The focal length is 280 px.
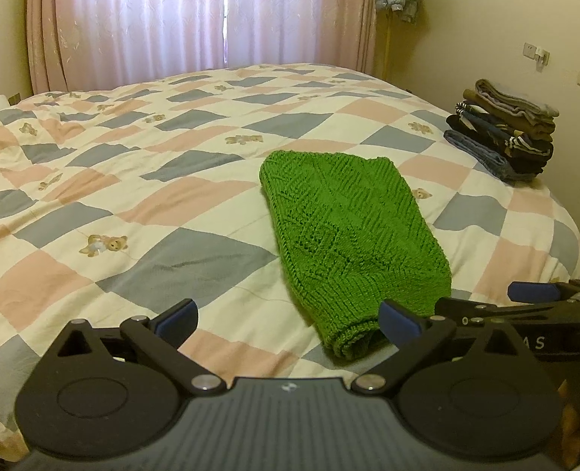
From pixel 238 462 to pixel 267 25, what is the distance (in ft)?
6.965

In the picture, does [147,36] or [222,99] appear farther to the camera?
[147,36]

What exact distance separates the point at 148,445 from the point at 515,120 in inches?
30.63

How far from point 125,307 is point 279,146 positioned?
1.419ft

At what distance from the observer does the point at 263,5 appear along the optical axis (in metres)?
1.426

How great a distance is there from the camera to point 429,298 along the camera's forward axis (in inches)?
10.55

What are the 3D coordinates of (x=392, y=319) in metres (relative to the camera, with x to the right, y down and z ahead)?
(0.048, 0.039, 0.120)

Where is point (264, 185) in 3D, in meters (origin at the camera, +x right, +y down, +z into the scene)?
(-0.035, -0.068, 0.375)

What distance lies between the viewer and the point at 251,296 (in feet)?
0.951

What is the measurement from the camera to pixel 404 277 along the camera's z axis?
0.889 feet

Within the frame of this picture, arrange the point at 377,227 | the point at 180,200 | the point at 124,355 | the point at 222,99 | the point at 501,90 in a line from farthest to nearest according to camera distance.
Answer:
the point at 222,99 → the point at 501,90 → the point at 180,200 → the point at 377,227 → the point at 124,355

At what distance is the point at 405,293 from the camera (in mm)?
264

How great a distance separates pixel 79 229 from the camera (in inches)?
13.19

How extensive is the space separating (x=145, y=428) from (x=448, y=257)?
381mm

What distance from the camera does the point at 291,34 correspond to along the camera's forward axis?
163.2cm

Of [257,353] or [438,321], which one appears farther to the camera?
[257,353]

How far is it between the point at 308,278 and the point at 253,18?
77.06 inches

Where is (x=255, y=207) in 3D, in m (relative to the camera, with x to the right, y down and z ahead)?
(-0.048, -0.039, 0.383)

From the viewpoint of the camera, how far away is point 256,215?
0.371 metres

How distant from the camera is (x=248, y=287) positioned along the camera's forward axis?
29.6 centimetres

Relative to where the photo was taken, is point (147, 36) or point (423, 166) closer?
point (423, 166)

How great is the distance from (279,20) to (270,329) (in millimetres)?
2037

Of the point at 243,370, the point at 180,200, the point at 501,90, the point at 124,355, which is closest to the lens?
the point at 124,355
